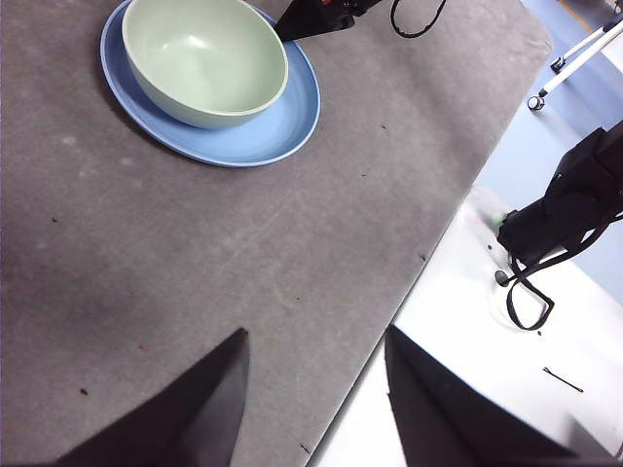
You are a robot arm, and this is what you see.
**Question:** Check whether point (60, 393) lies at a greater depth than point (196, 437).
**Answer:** Yes

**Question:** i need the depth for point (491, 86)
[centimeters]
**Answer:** Point (491, 86) sits about 66 cm away.

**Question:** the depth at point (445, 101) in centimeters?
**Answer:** I'd estimate 59 cm.

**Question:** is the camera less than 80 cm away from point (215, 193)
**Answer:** Yes

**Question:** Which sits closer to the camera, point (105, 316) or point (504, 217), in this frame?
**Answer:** Closer: point (105, 316)

